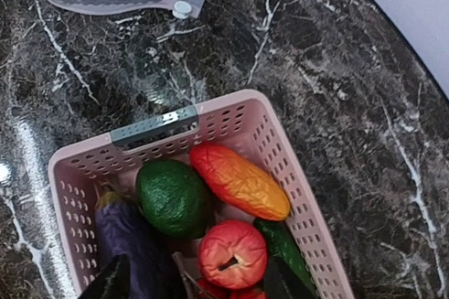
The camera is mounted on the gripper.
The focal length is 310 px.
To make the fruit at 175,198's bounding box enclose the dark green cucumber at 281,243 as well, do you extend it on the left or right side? Right.
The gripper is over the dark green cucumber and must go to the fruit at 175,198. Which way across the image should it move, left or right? Left.
